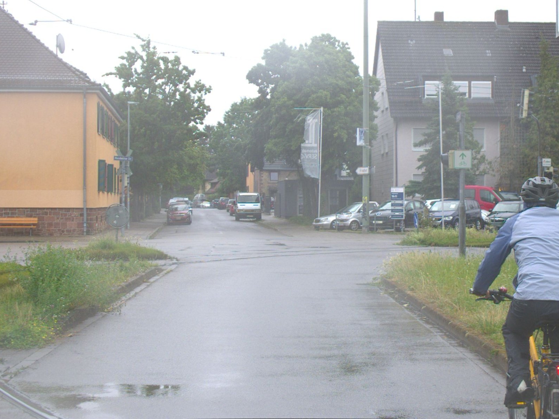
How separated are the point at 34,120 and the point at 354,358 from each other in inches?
1750

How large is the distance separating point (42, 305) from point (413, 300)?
281 inches

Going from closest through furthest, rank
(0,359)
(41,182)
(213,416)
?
(213,416)
(0,359)
(41,182)

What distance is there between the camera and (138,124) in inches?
3027

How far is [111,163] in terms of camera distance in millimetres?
57024

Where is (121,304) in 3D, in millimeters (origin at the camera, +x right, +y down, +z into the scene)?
(-2105, 1256, 15941)

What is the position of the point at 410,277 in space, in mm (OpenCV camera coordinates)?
(2422, 1248, 22114)

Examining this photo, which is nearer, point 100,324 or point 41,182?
point 100,324

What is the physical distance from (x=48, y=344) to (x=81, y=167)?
141ft

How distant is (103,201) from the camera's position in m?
54.7

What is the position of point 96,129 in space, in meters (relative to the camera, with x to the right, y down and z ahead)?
(-8.37, -3.65, 54.69)

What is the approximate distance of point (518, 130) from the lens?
73625 mm

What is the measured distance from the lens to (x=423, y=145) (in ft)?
248

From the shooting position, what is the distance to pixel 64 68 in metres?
55.3

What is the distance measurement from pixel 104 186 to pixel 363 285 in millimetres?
33414

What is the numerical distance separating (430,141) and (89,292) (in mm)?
58459

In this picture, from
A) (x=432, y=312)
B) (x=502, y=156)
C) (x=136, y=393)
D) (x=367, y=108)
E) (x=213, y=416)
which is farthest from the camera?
(x=502, y=156)

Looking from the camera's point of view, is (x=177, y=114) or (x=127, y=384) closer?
(x=127, y=384)

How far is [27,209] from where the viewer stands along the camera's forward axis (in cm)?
5456

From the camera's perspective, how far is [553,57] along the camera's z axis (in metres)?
73.7

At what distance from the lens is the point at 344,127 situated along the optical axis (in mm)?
70957

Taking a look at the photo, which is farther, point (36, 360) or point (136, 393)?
point (36, 360)

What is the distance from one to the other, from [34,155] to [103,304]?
40.2m
